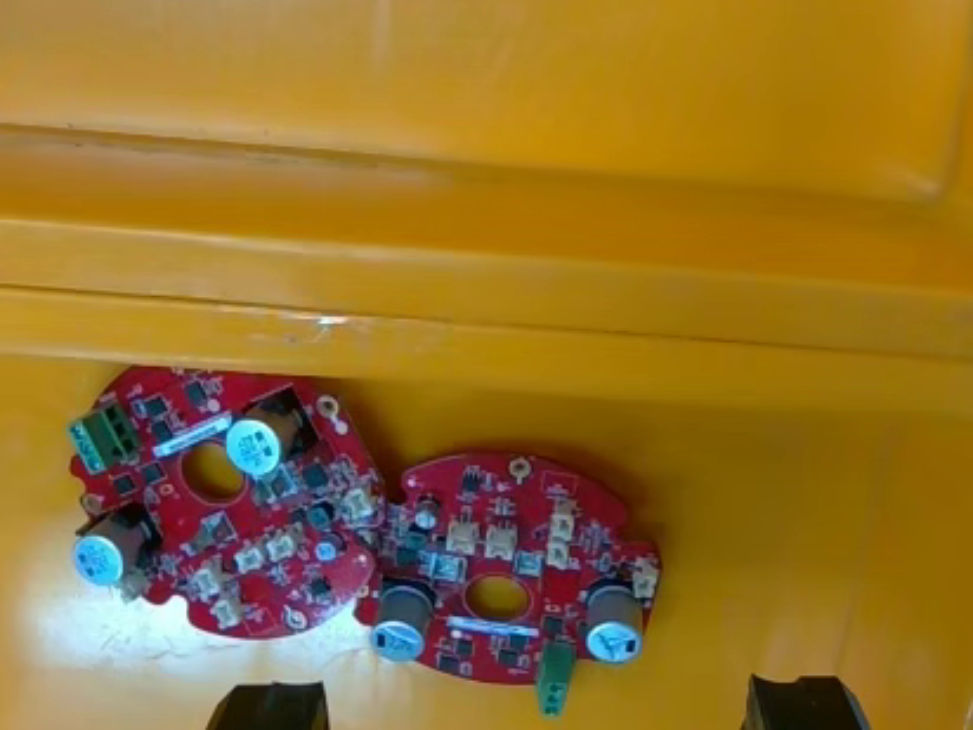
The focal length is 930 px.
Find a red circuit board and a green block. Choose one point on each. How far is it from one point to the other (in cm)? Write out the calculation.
Red circuit board: at (482, 513), depth ≈ 26.5 cm
Green block: at (556, 665), depth ≈ 28.3 cm
Difference across the image ≈ 5.5 cm
Depth difference = 28.3 - 26.5 = 1.8 cm
Straight-line distance = √(difference across the image² + depth difference²) = √(5.5² + 1.8²) = 5.8 cm
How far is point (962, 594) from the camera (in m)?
0.24
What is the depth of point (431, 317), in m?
0.19
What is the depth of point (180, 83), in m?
0.24
